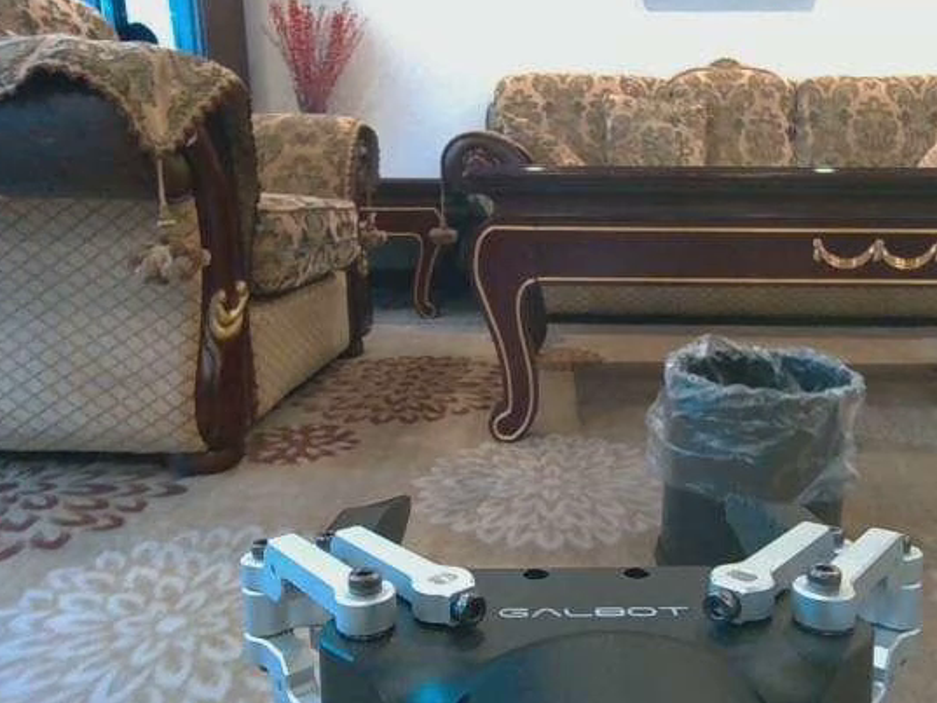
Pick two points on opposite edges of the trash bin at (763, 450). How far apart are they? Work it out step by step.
Physical span ≈ 22.9 cm
Edges: (648, 450), (855, 450)
Apparent span = 855 - 648 = 207 px
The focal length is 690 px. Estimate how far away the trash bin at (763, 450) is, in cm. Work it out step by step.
Depth = focal length × physical span / apparent span = 690 × 22.9 / 207 = 76.3 cm
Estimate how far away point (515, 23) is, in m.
3.08
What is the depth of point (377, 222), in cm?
248.4
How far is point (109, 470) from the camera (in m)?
1.16
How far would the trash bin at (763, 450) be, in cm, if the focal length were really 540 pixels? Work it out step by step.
Depth = focal length × physical span / apparent span = 540 × 22.9 / 207 = 59.7 cm
